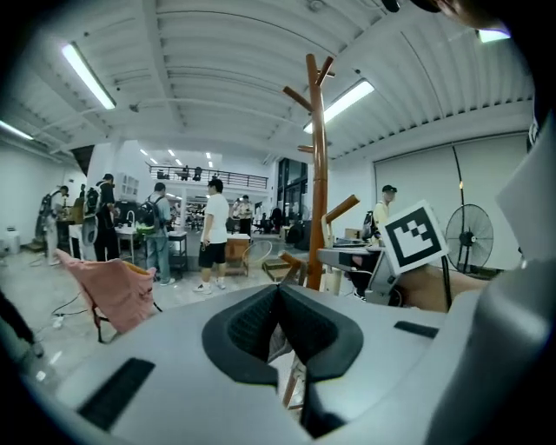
Q: Give me the depth of the surface at <398, 182>. Give it in metres. Reply in plain English.
A: Depth: 2.63 m.
Q: How much farther than the surface at <167, 262> is the surface at <224, 136> from the camera? Give it in metres. Reply in plain English.
A: It's 0.78 m deeper.
Q: which is deeper the surface at <262, 124> or the surface at <374, 185>
Reply in plain English.
A: The surface at <374, 185>, it's more distant.
Q: depth from camera for the surface at <250, 279>
Give it in metres. Reply in plain English.
A: Roughly 2.72 m from the viewpoint.
Q: What's the depth to the surface at <346, 155>? Give it in metres. Reply in plain English.
A: It's 3.73 m away.
Q: How far are the surface at <262, 124> and the surface at <250, 279> from each other? Give it in metres. Reply in plain English.
A: Best guess: 3.50 m.
Q: How far is the surface at <398, 182> away from the surface at <167, 262>? Give it in metres. Reply in plain English.
A: approx 5.64 m
